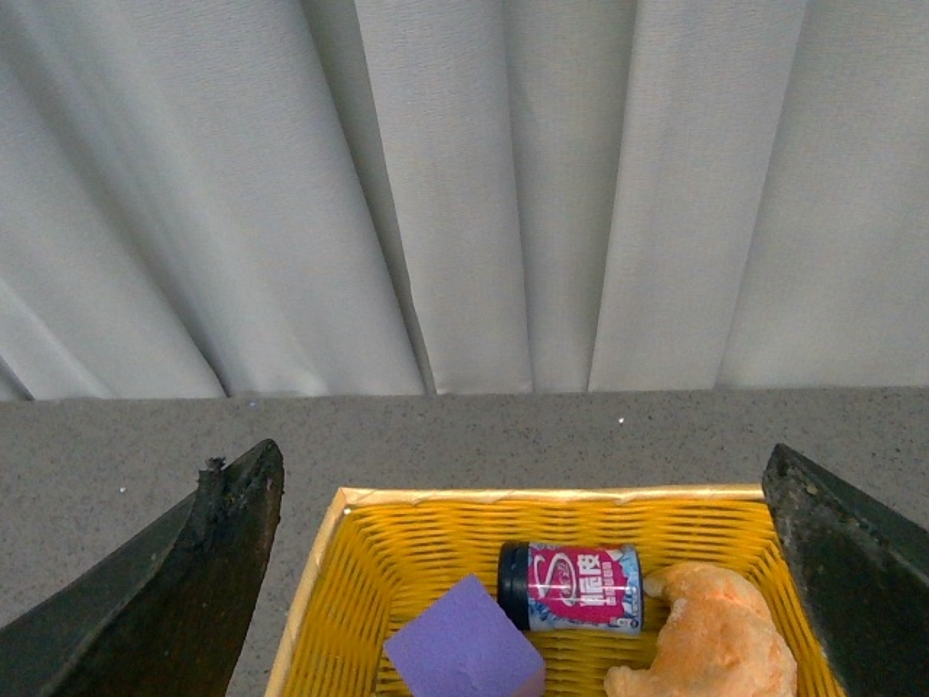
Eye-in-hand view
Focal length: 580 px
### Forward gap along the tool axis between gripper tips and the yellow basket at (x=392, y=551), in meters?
~0.175 meters

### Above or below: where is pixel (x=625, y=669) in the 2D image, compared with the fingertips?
Below

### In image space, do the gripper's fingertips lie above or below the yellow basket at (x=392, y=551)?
Above

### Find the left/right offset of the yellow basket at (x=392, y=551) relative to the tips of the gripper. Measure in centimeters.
Left 5.5 centimeters

